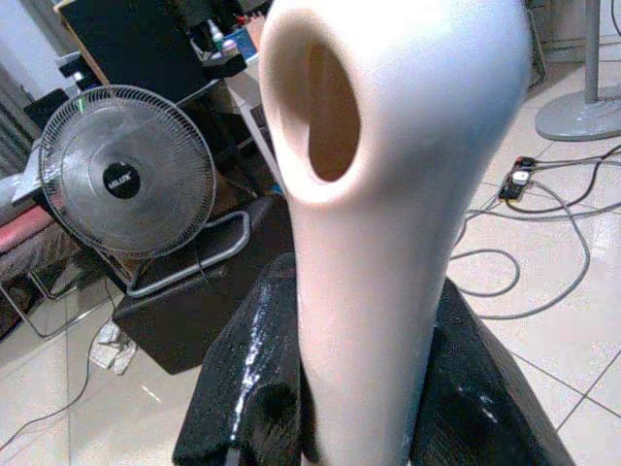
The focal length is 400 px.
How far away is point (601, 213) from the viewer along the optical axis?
1.117m

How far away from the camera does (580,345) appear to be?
0.880m

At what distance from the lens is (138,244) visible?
1108 millimetres

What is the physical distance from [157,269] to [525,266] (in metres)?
1.078

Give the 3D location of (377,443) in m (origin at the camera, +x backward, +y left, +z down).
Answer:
(-0.065, -0.011, 0.035)

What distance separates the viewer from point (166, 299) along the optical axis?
3.738 ft

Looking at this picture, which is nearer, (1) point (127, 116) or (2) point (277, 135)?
(2) point (277, 135)

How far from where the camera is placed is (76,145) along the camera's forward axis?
103.7cm

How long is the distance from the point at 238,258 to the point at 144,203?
297mm

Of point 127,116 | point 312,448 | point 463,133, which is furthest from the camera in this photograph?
point 127,116

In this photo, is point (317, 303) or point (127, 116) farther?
point (127, 116)

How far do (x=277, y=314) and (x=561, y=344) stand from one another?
1045 millimetres

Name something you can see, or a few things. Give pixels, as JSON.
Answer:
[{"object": "handle", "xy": [388, 193]}]

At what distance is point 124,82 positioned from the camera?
1142 millimetres

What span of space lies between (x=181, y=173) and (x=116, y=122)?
205 millimetres

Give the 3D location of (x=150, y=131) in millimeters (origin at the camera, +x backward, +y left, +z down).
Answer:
(-1028, 420, -265)

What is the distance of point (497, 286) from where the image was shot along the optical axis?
1.074 meters

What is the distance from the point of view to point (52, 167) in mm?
1056
